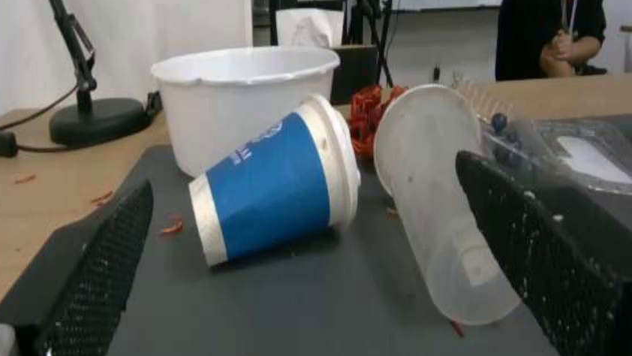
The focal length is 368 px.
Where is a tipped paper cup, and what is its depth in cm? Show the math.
Location: (275, 187)
Opposite edges: (191, 202), (355, 154)
Size in pixels = √((355 − 191)² + (202 − 154)²) = 171 px
Actual size ≈ 12.3 cm
Depth = focal length × actual size / size in pixels = 368 × 12.3 / 171 = 26.5 cm
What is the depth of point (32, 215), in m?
0.370
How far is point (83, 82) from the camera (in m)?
0.571
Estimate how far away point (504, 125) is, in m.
0.498
